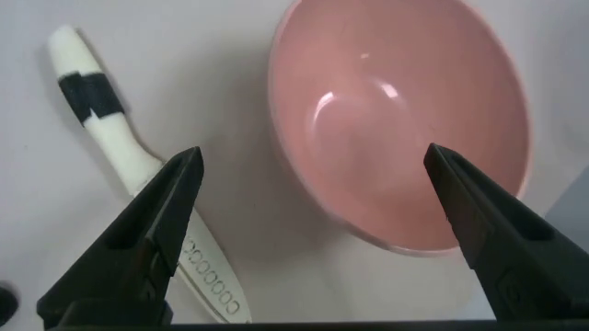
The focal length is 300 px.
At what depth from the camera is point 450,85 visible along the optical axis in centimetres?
19.2

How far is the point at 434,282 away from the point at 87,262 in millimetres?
217

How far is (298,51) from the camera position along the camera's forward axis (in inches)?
6.52

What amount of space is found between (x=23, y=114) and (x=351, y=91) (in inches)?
7.51

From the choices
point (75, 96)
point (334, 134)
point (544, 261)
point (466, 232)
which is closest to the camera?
point (544, 261)

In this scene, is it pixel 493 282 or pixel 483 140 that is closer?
pixel 493 282

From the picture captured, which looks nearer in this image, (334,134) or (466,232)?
(466,232)

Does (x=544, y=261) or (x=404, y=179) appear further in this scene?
(x=404, y=179)

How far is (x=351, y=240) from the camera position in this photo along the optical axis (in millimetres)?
201

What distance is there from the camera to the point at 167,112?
0.181 m

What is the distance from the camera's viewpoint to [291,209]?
19.2 cm

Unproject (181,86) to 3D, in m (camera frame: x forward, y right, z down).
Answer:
(0.187, -0.069, -0.051)

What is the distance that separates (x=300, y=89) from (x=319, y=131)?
0.030 metres

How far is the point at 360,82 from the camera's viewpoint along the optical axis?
0.208 meters

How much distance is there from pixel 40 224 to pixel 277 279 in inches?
5.03

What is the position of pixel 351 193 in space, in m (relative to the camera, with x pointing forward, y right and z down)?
(0.189, 0.037, 0.016)

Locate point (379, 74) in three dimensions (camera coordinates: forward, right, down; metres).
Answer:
(0.208, 0.061, -0.066)

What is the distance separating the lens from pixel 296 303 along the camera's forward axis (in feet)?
0.594

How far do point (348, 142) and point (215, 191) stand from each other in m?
0.093

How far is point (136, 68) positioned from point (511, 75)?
21.7 centimetres

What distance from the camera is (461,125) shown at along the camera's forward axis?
0.187m

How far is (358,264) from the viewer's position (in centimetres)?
19.9

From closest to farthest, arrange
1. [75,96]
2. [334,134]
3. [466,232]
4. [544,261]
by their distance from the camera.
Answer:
[544,261]
[466,232]
[75,96]
[334,134]
